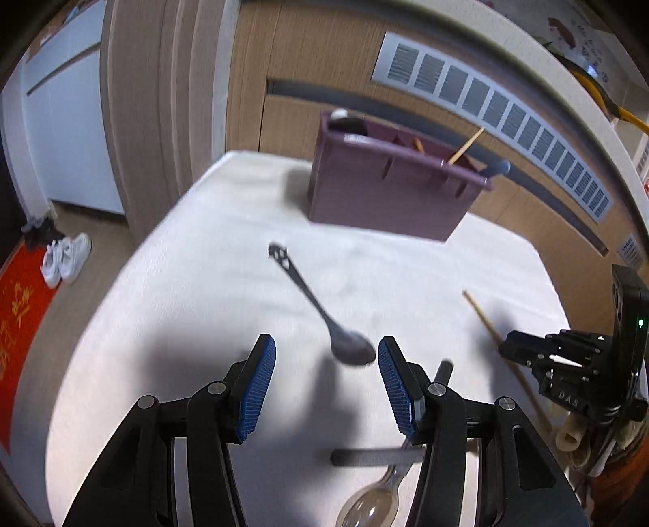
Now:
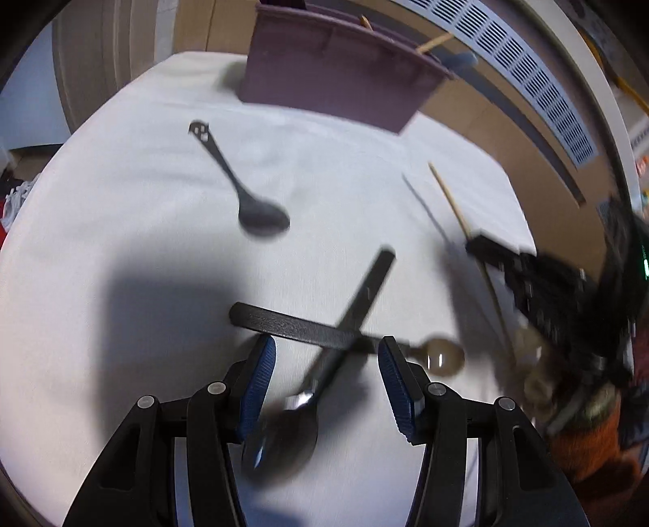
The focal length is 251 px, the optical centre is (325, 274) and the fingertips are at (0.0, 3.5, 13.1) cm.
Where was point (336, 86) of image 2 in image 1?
[394, 208]
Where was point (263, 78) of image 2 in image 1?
[332, 202]
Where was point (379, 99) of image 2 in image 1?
[431, 216]
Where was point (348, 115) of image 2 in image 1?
[404, 232]
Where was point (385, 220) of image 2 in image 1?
[443, 337]
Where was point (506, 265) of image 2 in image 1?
[532, 361]
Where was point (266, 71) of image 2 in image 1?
[334, 196]
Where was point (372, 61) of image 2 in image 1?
[425, 183]
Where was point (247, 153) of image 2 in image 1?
[326, 283]
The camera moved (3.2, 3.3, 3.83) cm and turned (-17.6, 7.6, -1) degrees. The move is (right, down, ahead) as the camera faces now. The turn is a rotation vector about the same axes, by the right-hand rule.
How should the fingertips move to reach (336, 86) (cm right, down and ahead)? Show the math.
Match in image 1: (394, 208)
Lens distortion: too large to triangulate
Depth ≈ 18.2 cm
Right of the camera ≈ 0.9 cm
Down from the camera ≈ -17.2 cm
From the fingertips = (right, down, depth) - fingertips = (0.9, -17.2, 18.2) - (0.0, 3.5, 13.1) = (0.9, -20.7, 5.1) cm
Between the fingers? no
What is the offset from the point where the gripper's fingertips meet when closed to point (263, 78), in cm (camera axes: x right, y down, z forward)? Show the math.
Match in image 1: (332, 202)
Lens distortion: too large to triangulate
Depth ≈ 16.4 cm
Right of the camera ≈ -5.5 cm
Down from the camera ≈ -17.2 cm
From the fingertips = (right, down, depth) - fingertips = (-5.5, -17.2, 16.4) - (0.0, 3.5, 13.1) = (-5.5, -20.7, 3.3) cm
Between the fingers? no
